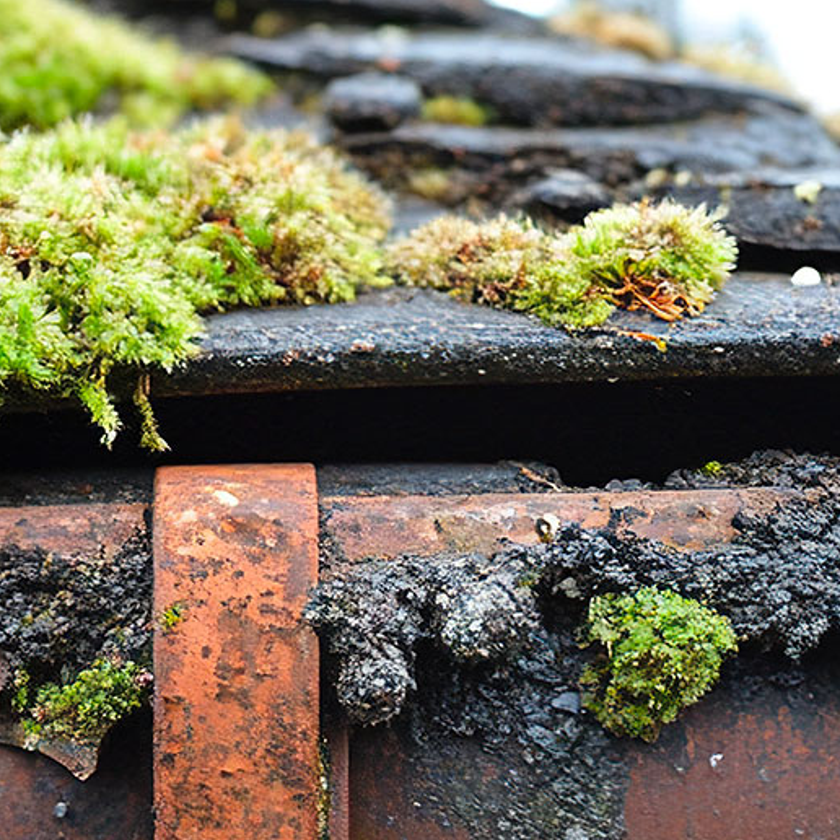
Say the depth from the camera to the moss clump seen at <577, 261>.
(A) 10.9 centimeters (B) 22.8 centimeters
B
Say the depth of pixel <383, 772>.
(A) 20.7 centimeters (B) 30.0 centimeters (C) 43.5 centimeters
A
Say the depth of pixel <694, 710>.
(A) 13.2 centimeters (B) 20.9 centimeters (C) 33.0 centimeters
B
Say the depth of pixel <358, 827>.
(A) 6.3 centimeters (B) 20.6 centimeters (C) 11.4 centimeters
B
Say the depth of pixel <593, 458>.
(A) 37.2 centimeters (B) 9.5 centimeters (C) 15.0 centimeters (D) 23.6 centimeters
D
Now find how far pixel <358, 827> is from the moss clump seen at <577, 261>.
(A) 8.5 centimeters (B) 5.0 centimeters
A
